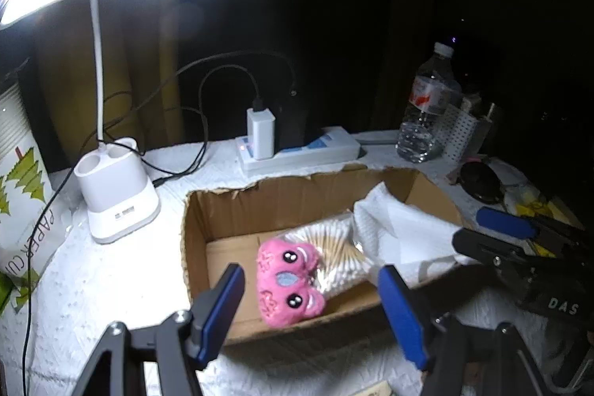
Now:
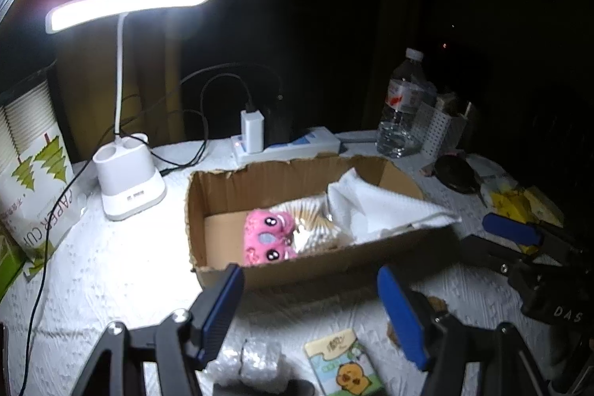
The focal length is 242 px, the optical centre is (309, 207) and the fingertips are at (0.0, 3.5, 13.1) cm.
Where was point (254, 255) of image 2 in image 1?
[271, 299]
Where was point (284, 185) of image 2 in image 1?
[302, 204]
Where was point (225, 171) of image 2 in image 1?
[230, 190]
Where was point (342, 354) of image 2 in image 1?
out of view
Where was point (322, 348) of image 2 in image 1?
out of view
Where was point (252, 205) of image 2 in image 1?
[263, 227]
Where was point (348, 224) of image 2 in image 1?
[376, 249]
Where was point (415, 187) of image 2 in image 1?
[453, 208]
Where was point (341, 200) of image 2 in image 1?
[369, 221]
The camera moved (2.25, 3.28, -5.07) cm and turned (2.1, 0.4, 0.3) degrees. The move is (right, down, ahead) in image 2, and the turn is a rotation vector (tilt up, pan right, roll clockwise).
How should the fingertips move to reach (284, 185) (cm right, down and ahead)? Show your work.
Match in image 1: (302, 204)
Lens distortion: small
With the camera's turn undone = (302, 204) rotated by (-2.1, -0.4, -0.3) degrees = (300, 213)
Parallax in y = 213 - 185 = 28 px
Pixels from centre = 213 - 207 = 6 px
Depth = (focal length * move down - pixels from centre * move ahead) / parallax = (242 * 3.28 - 6 * (-5.07)) / 28 = (793.76 - (-30.42)) / 28 = 824.18 / 28 = 29.4 cm
Right of the camera = (x - centre x) * depth / focal length = (284 - 309) * 29.4 / 242 = -3.0 cm
Down from the camera = (y - centre y) * depth / focal length = (185 - 207) * 29.4 / 242 = -2.7 cm
Offset = (right, down, depth) - fingertips = (-3.0, -2.7, 29.4) - (0.0, 3.5, 13.1) = (-3.0, -6.2, 16.3) cm
Between the fingers? no
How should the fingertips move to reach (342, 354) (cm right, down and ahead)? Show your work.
Match in image 1: out of view, so can't triangulate
Depth ≈ 16.9 cm
Right of the camera ≈ 2.7 cm
Down from the camera ≈ 12.0 cm
Offset = (right, down, depth) - fingertips = (2.7, 12.0, 16.9) - (0.0, 3.5, 13.1) = (2.7, 8.5, 3.8) cm
Between the fingers? no
